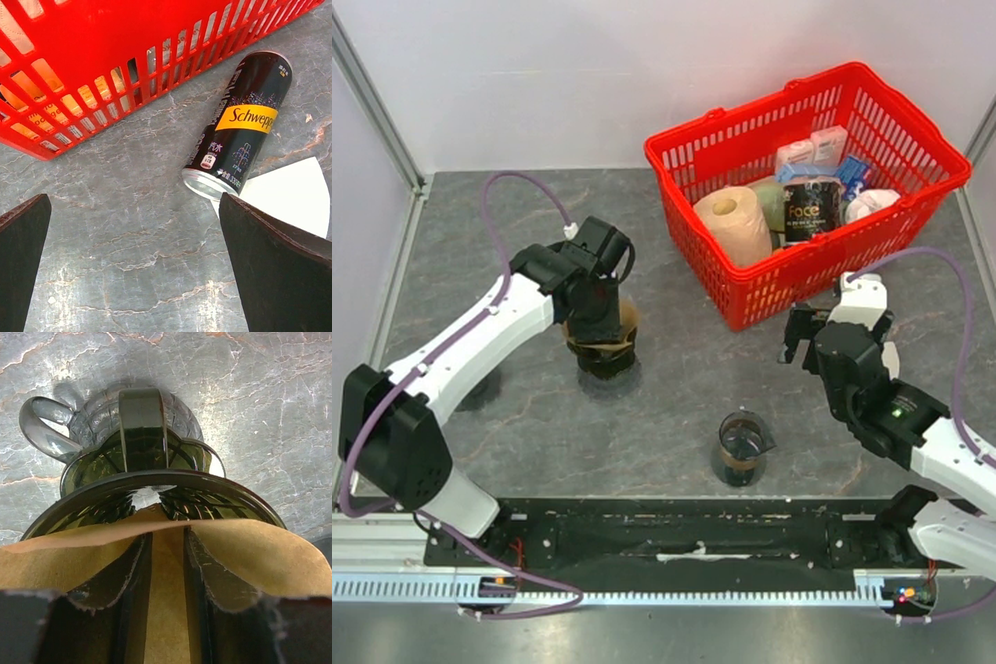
Would the gripper have to move left or right to meet the basket located at (53, 62)?
left
Along the approach axis only, how far from the fingertips to the basket located at (53, 62)?
0.090 meters
I'm aiming for the white paper fan located at (292, 197): left or right from here?
right
